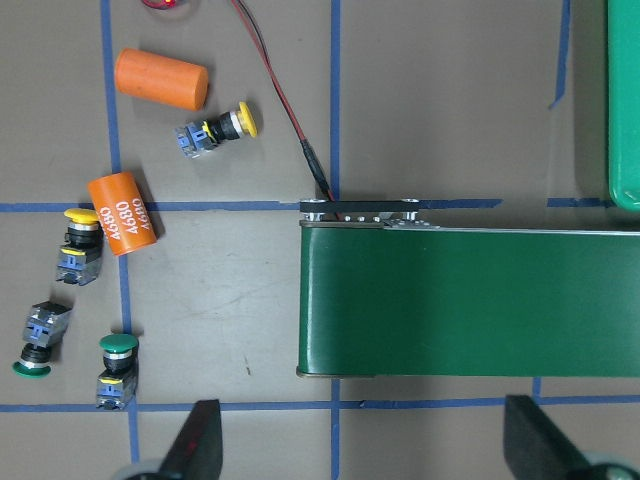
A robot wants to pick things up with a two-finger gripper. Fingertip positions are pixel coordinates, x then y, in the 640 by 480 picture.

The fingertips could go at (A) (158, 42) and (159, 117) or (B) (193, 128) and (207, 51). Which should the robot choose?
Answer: A

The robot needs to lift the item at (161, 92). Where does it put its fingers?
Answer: [[160, 114], [172, 50]]

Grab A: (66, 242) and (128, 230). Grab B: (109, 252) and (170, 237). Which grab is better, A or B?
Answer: B

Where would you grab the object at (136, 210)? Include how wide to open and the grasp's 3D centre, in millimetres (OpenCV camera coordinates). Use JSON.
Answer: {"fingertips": [[97, 229], [167, 217]], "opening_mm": 77, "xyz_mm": [-206, -20, 504]}

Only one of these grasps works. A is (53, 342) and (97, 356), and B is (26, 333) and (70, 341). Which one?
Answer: B

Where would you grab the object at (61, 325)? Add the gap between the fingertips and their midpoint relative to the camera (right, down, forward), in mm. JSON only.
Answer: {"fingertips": [[22, 320], [74, 341]], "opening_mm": 63, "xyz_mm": [-313, 102, 529]}

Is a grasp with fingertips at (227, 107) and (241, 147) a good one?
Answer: Yes

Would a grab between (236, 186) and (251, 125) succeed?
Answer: No

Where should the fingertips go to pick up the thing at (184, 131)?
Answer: [[209, 165], [220, 102]]

